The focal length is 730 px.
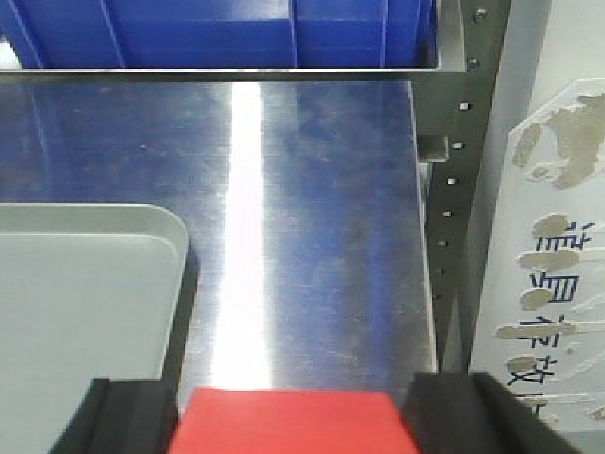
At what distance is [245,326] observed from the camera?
0.36m

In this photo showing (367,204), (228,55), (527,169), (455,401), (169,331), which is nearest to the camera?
(455,401)

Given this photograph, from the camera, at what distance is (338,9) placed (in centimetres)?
49.8

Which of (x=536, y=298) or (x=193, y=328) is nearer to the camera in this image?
(x=193, y=328)

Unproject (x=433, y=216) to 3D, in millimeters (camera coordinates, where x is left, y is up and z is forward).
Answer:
(-152, 12, 846)

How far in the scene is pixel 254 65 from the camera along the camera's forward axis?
1.764 ft

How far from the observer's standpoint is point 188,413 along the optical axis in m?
0.10

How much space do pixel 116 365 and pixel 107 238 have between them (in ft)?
0.29

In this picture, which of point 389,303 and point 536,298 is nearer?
point 389,303

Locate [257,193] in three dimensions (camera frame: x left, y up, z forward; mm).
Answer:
(26, 20, 430)

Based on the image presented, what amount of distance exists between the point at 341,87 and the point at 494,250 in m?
0.51

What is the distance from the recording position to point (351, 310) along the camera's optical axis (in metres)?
0.36

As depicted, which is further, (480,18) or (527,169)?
(527,169)

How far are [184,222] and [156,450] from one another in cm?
32.8

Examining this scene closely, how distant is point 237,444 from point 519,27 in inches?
30.52

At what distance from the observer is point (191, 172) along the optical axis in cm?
44.8

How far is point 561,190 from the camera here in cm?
87.1

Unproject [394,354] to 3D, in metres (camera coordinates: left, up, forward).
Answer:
(-0.043, -0.060, 0.342)

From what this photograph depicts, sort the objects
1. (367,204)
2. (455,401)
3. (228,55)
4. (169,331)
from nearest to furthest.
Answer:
(455,401), (169,331), (367,204), (228,55)

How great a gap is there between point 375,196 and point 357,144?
0.157ft

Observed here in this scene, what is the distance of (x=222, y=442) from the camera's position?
91 millimetres

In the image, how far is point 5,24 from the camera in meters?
0.51

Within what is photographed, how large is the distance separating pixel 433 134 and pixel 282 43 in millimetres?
132
